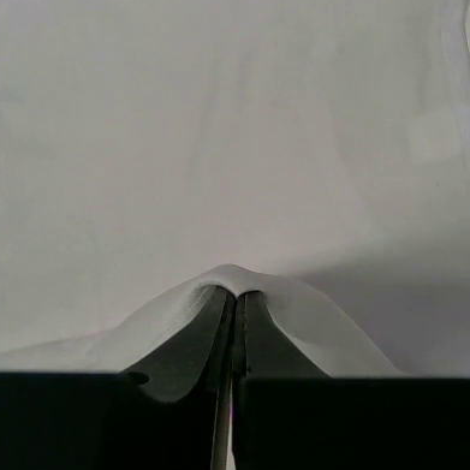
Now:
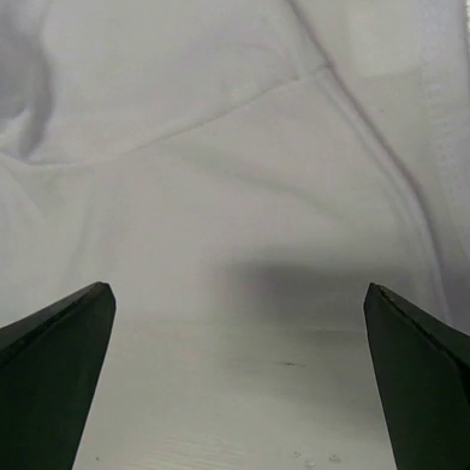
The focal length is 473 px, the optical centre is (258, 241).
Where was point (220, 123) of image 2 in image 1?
hidden
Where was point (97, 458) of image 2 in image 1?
out of view
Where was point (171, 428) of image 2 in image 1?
out of view
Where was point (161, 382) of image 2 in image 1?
out of view
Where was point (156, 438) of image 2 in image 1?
out of view
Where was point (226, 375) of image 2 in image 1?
out of view
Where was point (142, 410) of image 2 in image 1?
out of view
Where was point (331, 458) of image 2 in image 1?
out of view
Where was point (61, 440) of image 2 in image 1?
on the gripper
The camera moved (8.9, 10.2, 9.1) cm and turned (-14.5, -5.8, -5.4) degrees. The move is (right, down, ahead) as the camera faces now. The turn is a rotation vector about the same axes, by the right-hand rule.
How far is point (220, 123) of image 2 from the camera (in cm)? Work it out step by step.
Same point in image 1: hidden, so can't triangulate
Estimated depth: about 19.4 cm
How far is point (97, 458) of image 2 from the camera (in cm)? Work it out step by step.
Same point in image 1: out of view, so can't triangulate
Estimated depth: about 30.9 cm
